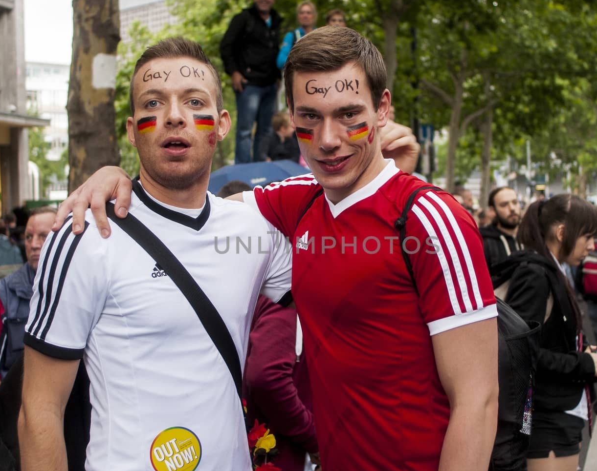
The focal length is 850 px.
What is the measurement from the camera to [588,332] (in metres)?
12.6

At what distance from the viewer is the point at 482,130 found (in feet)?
125

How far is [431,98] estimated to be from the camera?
32.8 metres

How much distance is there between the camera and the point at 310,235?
228 centimetres

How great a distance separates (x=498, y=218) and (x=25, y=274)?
14.4ft

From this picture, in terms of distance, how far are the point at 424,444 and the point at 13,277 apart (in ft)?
9.25

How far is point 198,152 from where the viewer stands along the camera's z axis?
239cm

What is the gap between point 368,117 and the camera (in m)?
2.25

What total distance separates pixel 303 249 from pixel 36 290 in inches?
27.3

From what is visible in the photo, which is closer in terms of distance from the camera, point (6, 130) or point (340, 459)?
point (340, 459)

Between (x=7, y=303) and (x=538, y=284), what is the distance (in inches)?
99.2

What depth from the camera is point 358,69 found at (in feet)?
7.30

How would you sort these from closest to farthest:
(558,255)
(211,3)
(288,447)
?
(288,447) → (558,255) → (211,3)

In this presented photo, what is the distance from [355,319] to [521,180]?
46.2m

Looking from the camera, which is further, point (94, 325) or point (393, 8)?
point (393, 8)

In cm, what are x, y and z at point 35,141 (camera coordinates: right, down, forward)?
(-2394, -861, 7886)

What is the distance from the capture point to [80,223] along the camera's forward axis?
2208 mm

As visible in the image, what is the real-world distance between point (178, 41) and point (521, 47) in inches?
974

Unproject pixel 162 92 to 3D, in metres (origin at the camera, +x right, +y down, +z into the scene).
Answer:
(-0.38, -0.40, 2.42)

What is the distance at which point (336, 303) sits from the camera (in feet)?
6.95

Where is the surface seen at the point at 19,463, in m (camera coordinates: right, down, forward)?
(-0.76, 0.63, 2.35)

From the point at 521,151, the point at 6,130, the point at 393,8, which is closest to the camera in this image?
the point at 393,8

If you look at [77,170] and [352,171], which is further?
[77,170]
